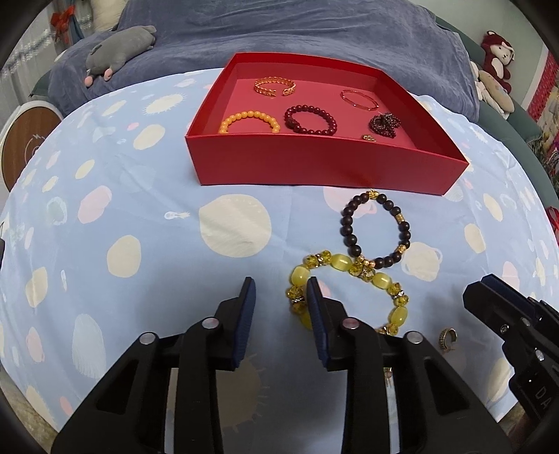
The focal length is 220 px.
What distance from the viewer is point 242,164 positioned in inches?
5.74

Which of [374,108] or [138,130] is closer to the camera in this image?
[138,130]

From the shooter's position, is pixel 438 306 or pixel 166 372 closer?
pixel 166 372

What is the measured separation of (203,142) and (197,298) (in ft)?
0.324

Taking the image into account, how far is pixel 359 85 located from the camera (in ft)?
0.946

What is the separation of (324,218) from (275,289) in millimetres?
63

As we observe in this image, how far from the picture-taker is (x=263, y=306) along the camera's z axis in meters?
0.120

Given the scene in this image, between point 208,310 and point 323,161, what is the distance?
124mm

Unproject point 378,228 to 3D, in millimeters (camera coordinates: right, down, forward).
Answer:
(75, 1, 152)

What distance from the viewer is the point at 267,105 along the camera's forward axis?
0.771 feet

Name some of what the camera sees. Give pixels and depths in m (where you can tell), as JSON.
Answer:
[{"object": "yellow bead bracelet", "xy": [349, 286]}, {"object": "dark bead bracelet", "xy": [376, 232]}, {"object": "small gold ring", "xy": [448, 337]}, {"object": "red tray", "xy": [325, 164], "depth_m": 0.148}]

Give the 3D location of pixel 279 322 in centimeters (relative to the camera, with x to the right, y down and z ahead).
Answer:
(-0.1, 5.5, 11.5)

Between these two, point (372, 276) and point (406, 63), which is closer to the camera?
point (372, 276)

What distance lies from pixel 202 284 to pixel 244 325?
5.1 cm

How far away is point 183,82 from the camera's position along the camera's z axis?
291 mm

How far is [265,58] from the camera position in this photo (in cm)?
25.2

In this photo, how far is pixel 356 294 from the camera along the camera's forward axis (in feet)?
0.413

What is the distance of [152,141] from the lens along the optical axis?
0.644 feet
